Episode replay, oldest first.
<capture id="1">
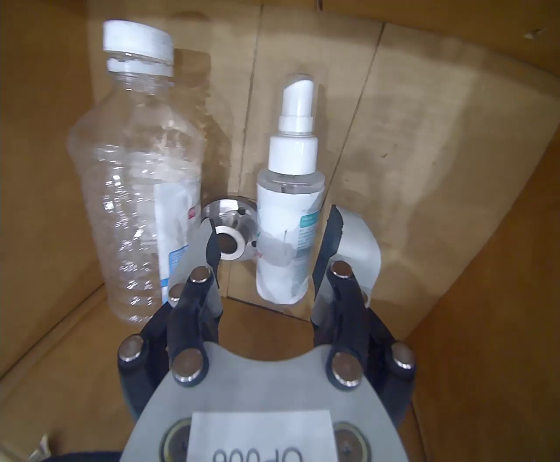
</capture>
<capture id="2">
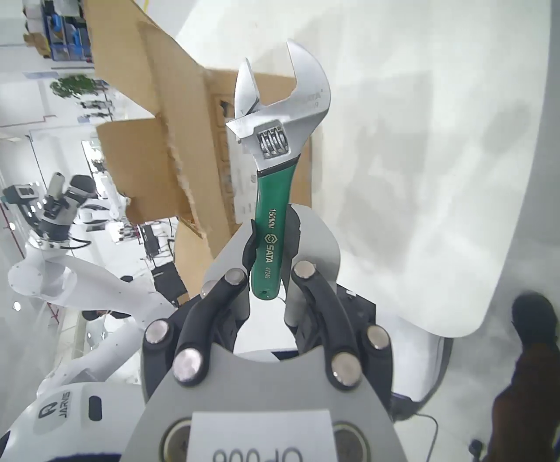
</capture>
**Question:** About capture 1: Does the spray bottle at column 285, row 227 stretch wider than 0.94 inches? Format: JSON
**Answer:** {"value": true}

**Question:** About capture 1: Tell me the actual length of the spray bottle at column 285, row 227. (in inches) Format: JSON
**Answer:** {"value_in": 5.2}

